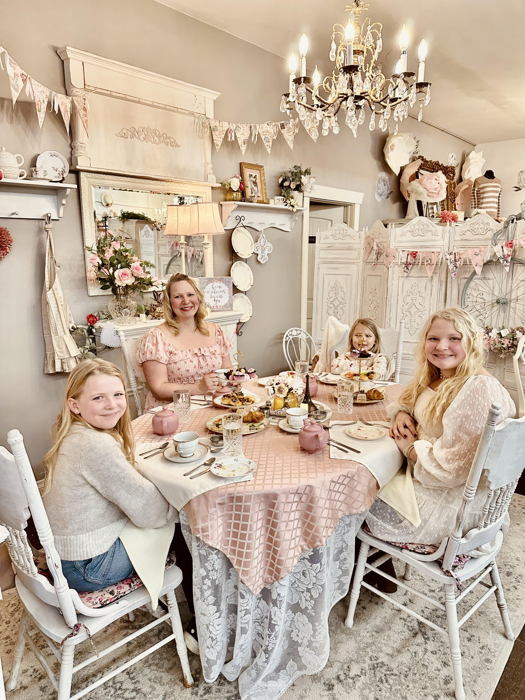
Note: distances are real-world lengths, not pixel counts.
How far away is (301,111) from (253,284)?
185 cm

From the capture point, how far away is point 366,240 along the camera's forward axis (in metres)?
4.09

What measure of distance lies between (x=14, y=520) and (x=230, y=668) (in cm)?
90

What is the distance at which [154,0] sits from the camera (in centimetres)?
304

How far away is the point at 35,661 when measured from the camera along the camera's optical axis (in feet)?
5.41

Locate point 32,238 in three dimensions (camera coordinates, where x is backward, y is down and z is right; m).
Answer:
(-2.62, -0.64, -1.33)

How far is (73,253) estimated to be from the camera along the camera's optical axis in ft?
9.19

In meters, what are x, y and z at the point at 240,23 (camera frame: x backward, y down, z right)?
(-3.38, -2.43, -0.17)

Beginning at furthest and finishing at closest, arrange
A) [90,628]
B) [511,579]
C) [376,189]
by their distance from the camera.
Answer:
[376,189] > [511,579] > [90,628]

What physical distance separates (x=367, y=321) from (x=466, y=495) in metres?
1.47

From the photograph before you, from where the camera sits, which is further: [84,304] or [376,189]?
[376,189]

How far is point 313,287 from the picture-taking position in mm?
4520

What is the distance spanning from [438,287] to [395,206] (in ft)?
7.29

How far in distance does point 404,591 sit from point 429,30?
12.6 ft

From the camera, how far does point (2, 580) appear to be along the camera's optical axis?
2.13m

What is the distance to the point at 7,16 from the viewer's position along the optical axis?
240 centimetres

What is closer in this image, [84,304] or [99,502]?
[99,502]

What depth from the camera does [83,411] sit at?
140 centimetres

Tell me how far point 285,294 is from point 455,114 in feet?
10.6

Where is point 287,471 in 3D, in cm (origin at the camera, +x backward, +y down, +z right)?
(-146, 39, 8)

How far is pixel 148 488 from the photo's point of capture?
1411mm

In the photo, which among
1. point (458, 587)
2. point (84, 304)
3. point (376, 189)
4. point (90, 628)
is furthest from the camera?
point (376, 189)

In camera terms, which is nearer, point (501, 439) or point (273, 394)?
point (501, 439)
